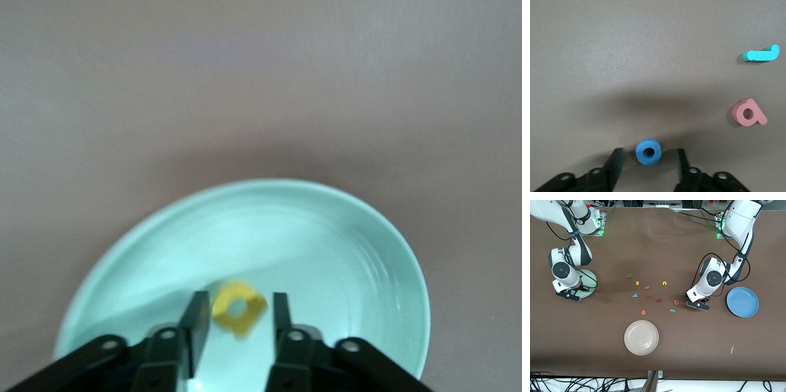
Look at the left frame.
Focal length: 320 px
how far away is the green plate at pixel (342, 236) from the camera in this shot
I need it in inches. 7.0
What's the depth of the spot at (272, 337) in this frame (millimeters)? 183
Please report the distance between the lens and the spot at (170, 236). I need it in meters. 0.151
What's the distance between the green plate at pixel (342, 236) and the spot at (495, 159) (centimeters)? 11.9
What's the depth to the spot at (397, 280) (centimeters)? 18.6
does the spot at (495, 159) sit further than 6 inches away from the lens yes
